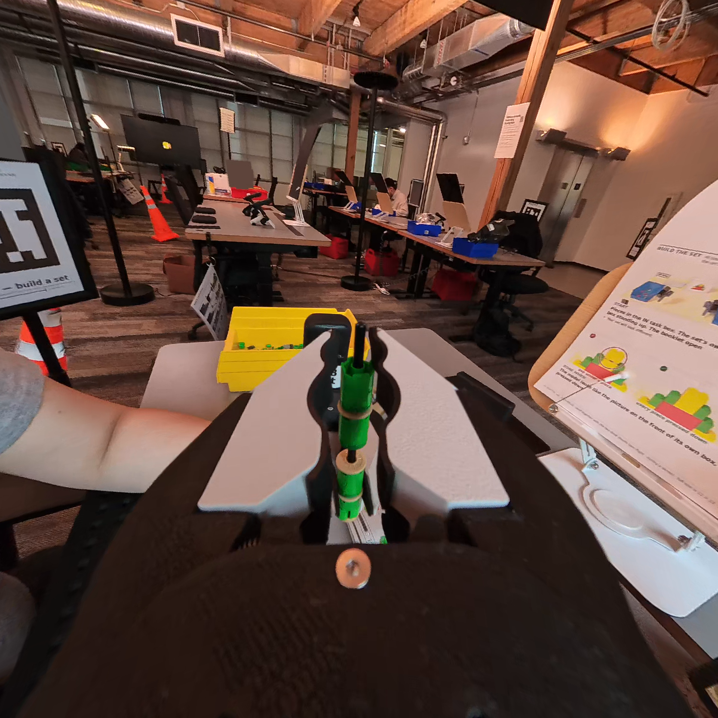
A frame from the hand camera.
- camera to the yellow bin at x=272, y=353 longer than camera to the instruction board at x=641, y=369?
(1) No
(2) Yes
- (2) Yes
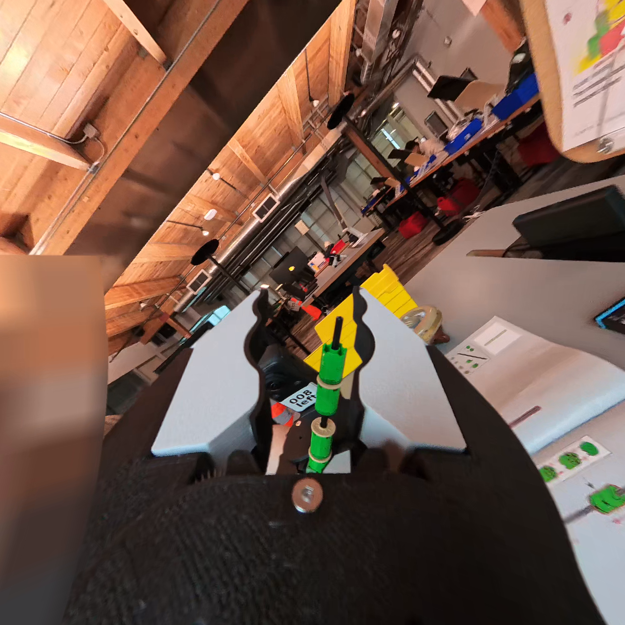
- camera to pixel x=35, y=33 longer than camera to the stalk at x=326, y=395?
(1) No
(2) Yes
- (2) Yes
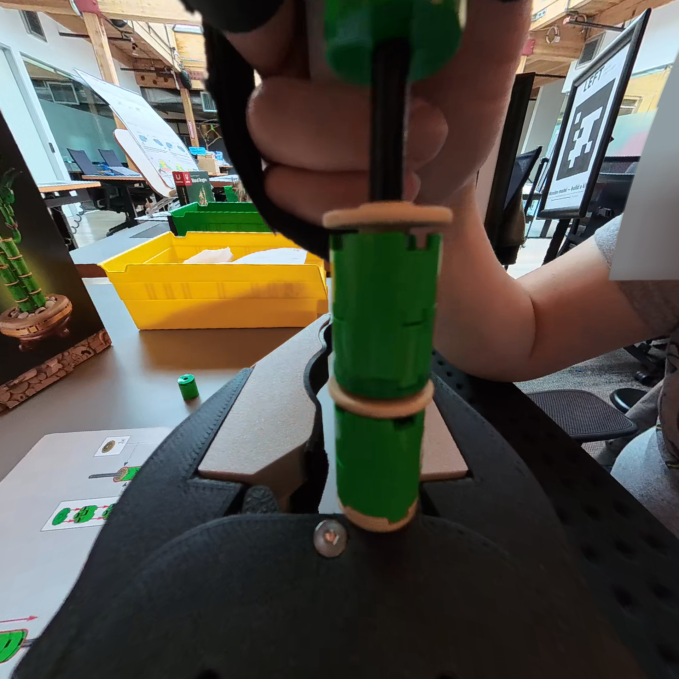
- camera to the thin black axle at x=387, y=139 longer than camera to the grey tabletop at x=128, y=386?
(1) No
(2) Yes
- (1) No
